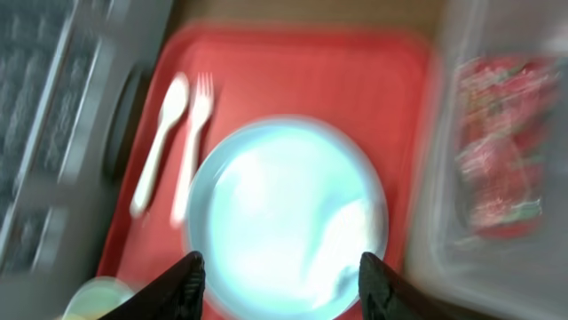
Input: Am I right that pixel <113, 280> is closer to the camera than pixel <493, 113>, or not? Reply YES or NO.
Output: NO
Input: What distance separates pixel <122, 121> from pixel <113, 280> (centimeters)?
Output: 18.7 centimeters
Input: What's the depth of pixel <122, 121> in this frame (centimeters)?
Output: 34.8 centimeters
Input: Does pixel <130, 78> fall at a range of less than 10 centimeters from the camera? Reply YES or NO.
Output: NO
